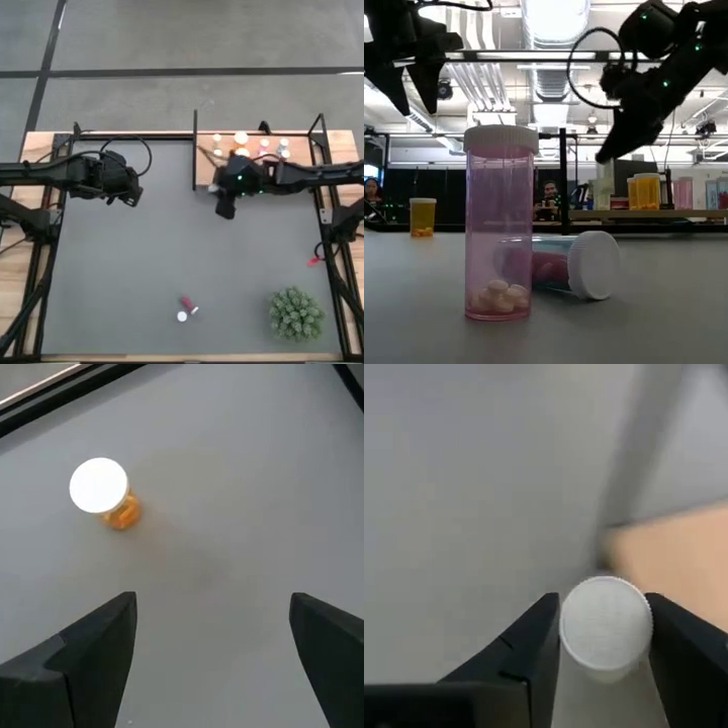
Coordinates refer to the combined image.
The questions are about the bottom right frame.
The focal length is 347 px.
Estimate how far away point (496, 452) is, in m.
0.27
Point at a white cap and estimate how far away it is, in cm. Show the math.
Pixel: (605, 622)
Edge pixels: (573, 588), (638, 659)
Span in pixels = √((638 - 573)² + (659 - 588)²) = 96 px
Actual span ≈ 2.6 cm
Distance = focal length × actual span / span in pixels = 347 × 2.6 / 96 = 9.4 cm
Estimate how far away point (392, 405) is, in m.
0.28
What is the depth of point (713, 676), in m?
0.06
